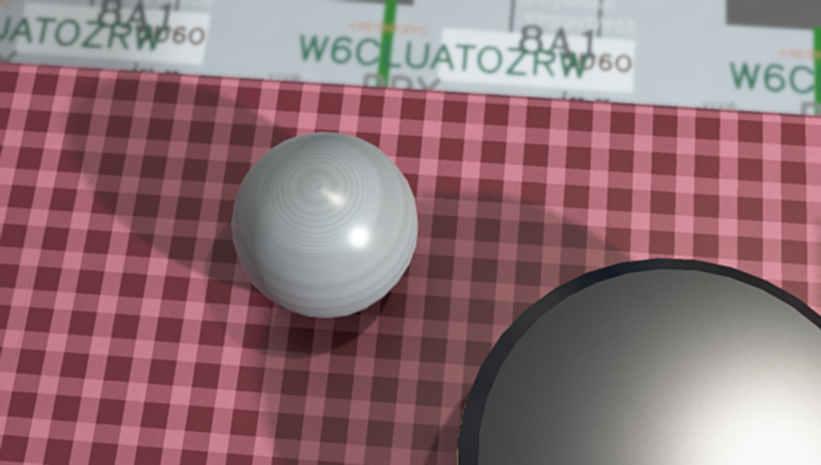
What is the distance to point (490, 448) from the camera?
0.916 ft

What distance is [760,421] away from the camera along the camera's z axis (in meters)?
0.280

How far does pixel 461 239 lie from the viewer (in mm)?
334

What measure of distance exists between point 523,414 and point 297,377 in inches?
2.44

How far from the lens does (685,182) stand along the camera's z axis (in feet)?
1.108

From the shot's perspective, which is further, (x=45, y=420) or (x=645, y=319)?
(x=45, y=420)

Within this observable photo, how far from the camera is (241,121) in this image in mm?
347

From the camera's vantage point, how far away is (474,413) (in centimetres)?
28.4

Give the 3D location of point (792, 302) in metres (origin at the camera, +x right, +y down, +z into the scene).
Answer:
(0.076, 0.014, 0.290)

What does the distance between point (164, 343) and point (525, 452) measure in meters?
0.092

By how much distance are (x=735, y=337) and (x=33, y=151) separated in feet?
0.553

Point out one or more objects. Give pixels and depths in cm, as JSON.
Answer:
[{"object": "ball", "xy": [324, 224], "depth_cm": 29.5}]

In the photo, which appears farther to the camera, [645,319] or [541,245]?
[541,245]

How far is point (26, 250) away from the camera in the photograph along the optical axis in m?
0.336

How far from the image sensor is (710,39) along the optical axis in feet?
4.296

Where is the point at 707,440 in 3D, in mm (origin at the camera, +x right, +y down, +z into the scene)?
(56, 39, 278)

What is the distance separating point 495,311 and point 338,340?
36 millimetres

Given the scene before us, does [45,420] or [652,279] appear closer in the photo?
[652,279]
